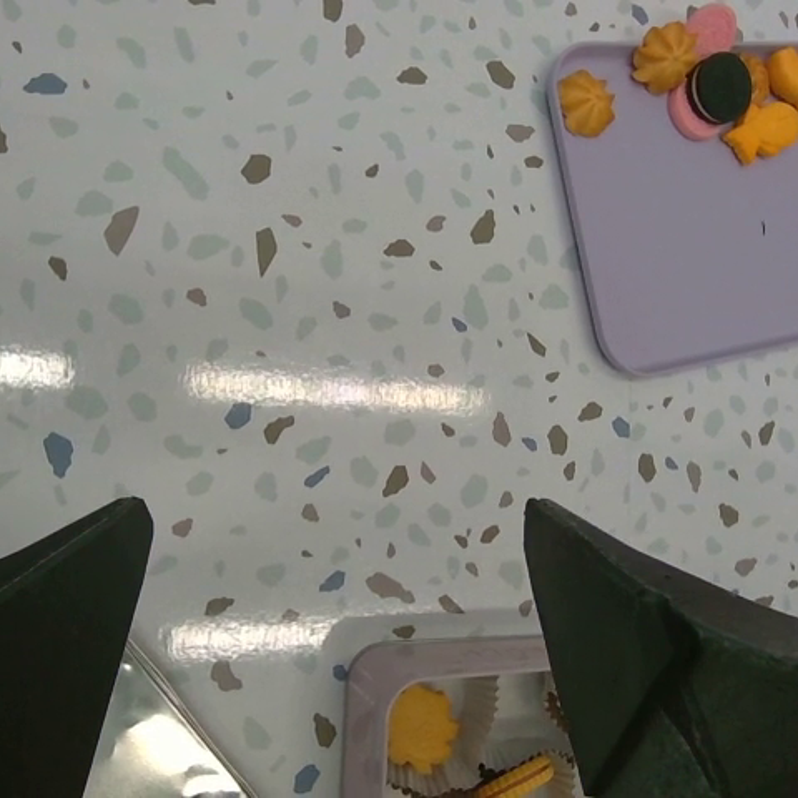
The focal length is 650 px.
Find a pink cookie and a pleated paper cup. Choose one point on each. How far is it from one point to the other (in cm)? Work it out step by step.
Pink cookie: pixel (689, 125), depth ≈ 44.2 cm
Pleated paper cup: pixel (476, 694), depth ≈ 35.0 cm
Offset across the image ≈ 38.5 cm
Depth offset = 44.2 − 35.0 = 9.2 cm
Straight-line distance = √(offset across the image² + depth offset²) = √(38.5² + 9.2²) = 39.6 cm
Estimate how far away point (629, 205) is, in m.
0.43
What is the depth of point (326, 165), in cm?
36.6
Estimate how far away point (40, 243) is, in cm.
31.5
